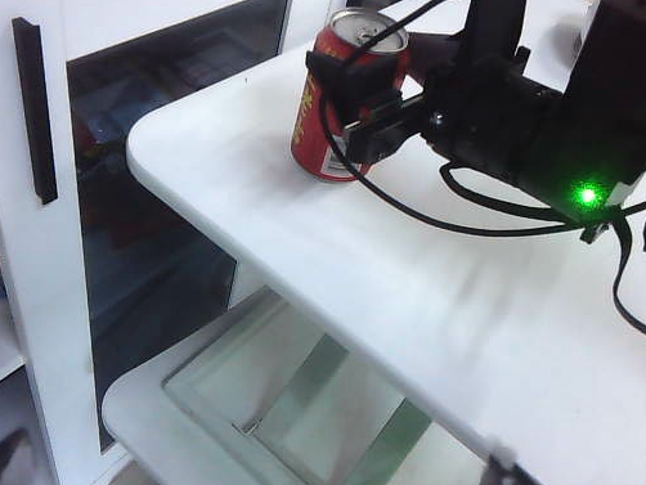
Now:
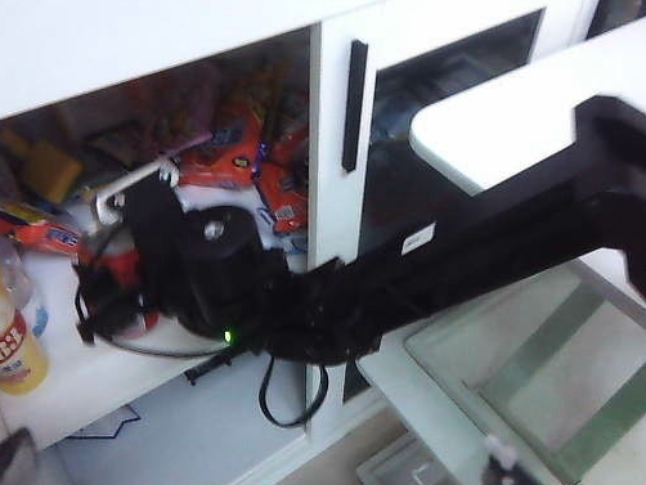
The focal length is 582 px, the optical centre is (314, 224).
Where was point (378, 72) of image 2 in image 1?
[72, 62]
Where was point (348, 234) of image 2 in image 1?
[64, 277]
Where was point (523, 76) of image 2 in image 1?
[274, 71]
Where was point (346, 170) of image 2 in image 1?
[43, 199]
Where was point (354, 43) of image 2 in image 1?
[16, 22]
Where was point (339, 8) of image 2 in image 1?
out of view
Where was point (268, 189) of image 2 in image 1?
out of view
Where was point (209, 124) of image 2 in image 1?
out of view
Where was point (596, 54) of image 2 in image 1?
hidden
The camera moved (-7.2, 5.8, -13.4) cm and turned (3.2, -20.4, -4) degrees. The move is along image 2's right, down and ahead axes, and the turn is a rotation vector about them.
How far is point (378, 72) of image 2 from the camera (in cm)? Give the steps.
Same point in image 1: (72, 62)
Lens distortion: small
Without the rotation = (72, 62) rotated by (-3.2, 20.4, 4) degrees = (303, 99)
Disparity in x = 303 - 378 = -75 px
Pixels from centre = 303 - 314 = -11 px
Depth = (focal length * move right - pixels from centre * move ahead) / disparity = (582 * (-7.2) - (-11) * (-13.4)) / (-75) = (-4190.4 - 147.4) / (-75) = -4337.8 / (-75) = 57.8 cm
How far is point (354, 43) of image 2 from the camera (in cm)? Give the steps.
Same point in image 1: (16, 22)
Lens distortion: small
Without the rotation = (16, 22) rotated by (-3.2, 20.4, 4) degrees = (260, 65)
Disparity in x = 260 - 354 = -94 px
Pixels from centre = 260 - 314 = -54 px
Depth = (focal length * move right - pixels from centre * move ahead) / disparity = (582 * (-7.2) - (-54) * (-13.4)) / (-94) = (-4190.4 - 723.6) / (-94) = -4914 / (-94) = 52.3 cm
